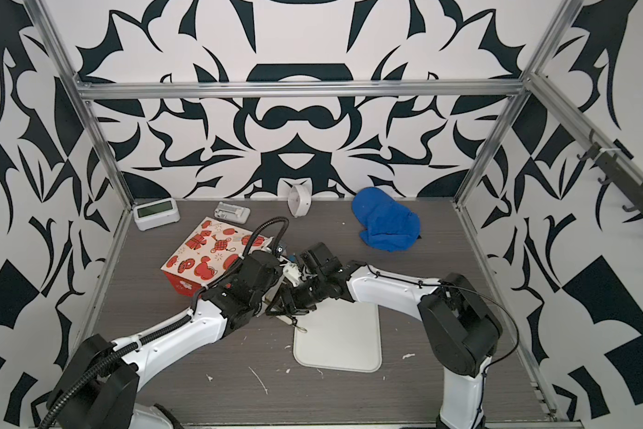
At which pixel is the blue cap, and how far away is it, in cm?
(390, 224), 114.7 cm
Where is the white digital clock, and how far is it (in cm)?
(146, 216), 112.2 cm
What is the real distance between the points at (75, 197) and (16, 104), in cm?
28.1
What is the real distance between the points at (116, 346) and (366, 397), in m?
0.599
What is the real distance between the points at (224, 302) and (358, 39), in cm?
71.9
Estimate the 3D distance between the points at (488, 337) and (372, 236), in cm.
57.2
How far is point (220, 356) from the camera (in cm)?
88.7
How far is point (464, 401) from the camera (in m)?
0.589
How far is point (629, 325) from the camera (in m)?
0.671
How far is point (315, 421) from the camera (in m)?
0.789
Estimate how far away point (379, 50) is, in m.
0.892
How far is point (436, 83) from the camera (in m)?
0.959
